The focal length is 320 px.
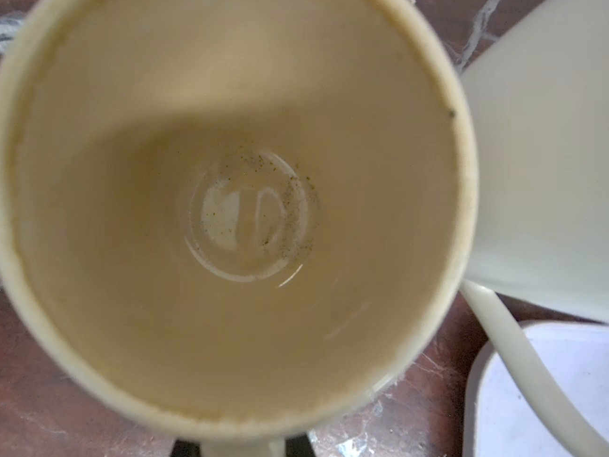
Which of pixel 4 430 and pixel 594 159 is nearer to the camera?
pixel 594 159

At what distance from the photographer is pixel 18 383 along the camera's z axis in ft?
0.38

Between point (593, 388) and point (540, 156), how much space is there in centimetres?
16.0

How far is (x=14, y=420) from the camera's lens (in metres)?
0.12

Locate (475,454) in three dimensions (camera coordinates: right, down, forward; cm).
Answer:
(7.3, 9.2, 15.2)

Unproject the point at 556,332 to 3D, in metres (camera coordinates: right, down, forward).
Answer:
(0.114, 0.045, 0.168)

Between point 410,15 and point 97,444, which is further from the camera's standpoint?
point 97,444

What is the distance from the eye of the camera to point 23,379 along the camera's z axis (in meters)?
0.12

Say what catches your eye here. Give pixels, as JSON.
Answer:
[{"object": "beige mug", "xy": [233, 184]}]

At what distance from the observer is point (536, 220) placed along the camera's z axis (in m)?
0.07

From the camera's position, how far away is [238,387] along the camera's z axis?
59 mm

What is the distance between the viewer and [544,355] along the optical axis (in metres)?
0.17

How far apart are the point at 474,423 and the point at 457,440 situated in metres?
0.01

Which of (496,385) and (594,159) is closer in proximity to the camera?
(594,159)

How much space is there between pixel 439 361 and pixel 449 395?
1.5 cm

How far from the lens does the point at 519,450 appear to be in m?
0.16

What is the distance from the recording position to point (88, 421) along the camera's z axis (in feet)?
0.40

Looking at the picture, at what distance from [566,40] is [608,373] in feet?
0.57
